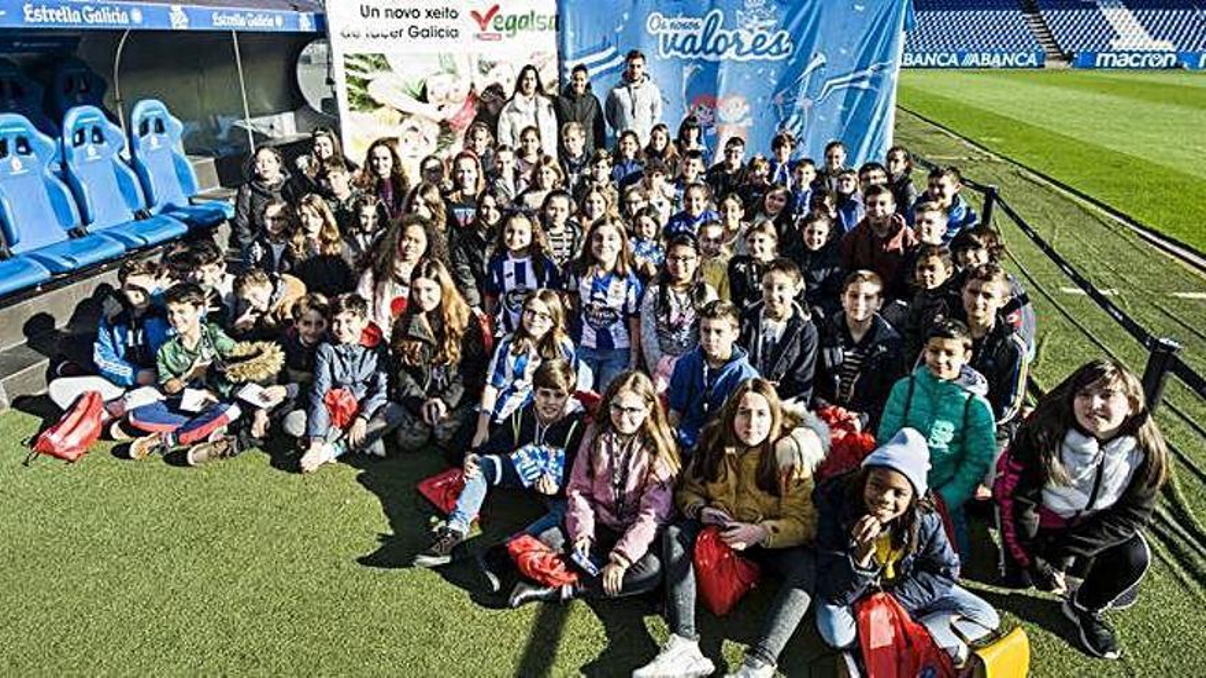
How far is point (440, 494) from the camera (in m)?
4.387
